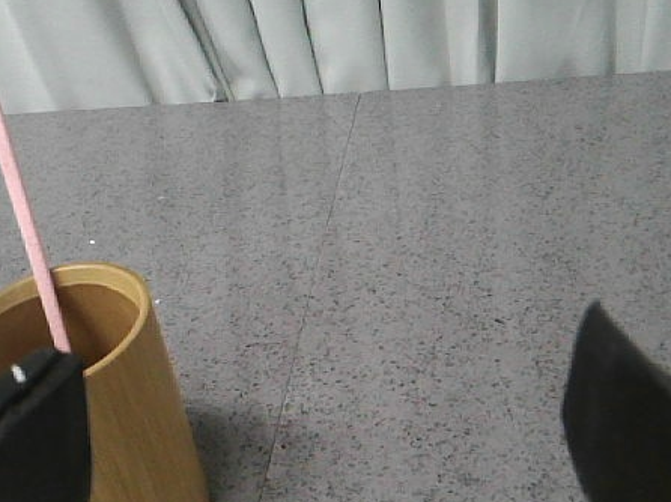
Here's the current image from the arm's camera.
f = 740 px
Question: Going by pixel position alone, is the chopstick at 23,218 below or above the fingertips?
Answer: above

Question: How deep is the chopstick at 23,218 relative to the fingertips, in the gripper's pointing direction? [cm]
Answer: 17.4

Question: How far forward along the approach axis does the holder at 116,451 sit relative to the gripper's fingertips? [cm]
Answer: 14.0

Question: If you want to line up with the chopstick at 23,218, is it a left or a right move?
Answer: left

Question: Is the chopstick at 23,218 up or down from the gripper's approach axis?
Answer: down

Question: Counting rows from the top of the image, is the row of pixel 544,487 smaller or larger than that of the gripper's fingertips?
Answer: larger

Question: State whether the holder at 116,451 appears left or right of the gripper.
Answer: left

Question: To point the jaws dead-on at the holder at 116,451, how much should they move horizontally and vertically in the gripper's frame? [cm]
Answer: left 7.9 and down 12.7

